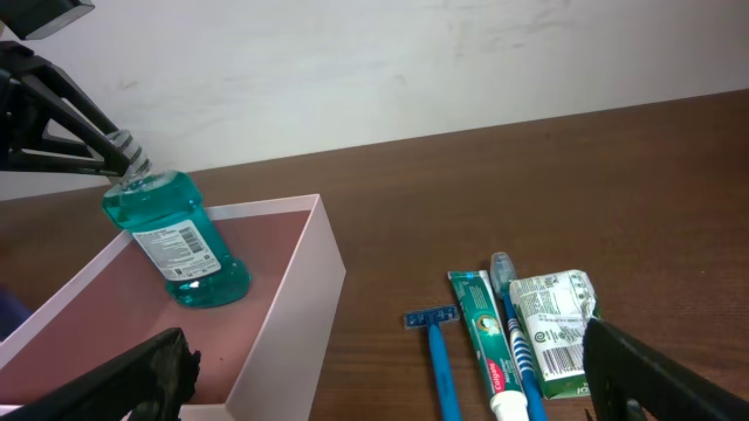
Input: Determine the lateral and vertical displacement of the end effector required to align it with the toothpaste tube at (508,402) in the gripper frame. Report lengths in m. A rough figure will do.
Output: The gripper should go 0.08m right and 0.12m down.
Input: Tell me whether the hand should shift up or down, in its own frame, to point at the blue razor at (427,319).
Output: Shift down.
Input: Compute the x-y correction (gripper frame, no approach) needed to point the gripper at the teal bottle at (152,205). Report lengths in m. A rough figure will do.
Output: You'd move 0.17m left and 0.05m down.
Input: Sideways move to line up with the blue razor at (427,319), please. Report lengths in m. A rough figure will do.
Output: 0.04m right or so.
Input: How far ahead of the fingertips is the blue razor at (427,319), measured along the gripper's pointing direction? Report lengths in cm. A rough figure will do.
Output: It's 16cm.
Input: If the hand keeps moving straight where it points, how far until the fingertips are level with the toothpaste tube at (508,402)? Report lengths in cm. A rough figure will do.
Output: Close to 8cm.
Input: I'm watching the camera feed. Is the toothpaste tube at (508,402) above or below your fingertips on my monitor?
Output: In the camera image, the toothpaste tube at (508,402) is below the fingertips.
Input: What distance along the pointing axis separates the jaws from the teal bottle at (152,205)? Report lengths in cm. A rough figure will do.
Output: 19cm ahead.
